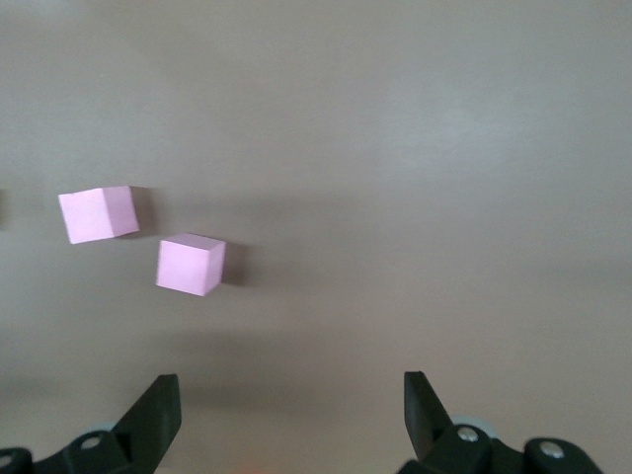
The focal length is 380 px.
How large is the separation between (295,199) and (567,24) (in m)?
0.373

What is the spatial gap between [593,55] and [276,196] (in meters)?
0.407

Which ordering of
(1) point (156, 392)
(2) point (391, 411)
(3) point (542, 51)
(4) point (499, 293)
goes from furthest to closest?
(2) point (391, 411)
(4) point (499, 293)
(3) point (542, 51)
(1) point (156, 392)

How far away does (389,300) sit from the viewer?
20.25 inches

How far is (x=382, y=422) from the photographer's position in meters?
0.551

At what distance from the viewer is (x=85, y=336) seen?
1.874 ft

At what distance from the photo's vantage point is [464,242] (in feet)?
1.605

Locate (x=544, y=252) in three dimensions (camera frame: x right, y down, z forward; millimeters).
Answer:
(287, 17, 482)

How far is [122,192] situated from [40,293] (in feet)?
0.723

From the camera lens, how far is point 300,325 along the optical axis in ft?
1.752

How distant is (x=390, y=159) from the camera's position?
0.478m

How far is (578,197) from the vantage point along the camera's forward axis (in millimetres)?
465

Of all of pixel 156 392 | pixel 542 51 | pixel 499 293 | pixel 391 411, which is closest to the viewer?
pixel 156 392

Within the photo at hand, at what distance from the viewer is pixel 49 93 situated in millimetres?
502

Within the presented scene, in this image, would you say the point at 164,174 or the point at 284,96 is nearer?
the point at 284,96

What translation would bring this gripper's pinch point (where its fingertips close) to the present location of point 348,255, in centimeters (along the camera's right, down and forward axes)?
(5.0, -3.8, 34.4)

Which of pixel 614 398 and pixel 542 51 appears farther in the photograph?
pixel 614 398

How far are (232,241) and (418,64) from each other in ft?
1.061

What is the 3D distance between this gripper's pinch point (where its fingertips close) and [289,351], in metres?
0.394

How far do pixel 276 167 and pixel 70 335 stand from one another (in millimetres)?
409

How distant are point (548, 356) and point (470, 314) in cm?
12.1

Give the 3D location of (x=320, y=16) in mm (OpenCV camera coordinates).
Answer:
(2, -265, 452)

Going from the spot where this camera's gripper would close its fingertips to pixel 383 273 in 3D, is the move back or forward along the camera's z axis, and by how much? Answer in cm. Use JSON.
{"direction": "forward", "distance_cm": 34.4}

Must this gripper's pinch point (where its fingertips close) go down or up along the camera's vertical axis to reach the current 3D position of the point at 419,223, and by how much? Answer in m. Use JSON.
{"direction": "up", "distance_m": 0.079}

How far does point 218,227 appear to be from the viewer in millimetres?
518

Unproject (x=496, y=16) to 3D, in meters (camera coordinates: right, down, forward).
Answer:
(0.204, -0.255, 0.434)

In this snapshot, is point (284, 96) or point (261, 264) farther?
point (261, 264)
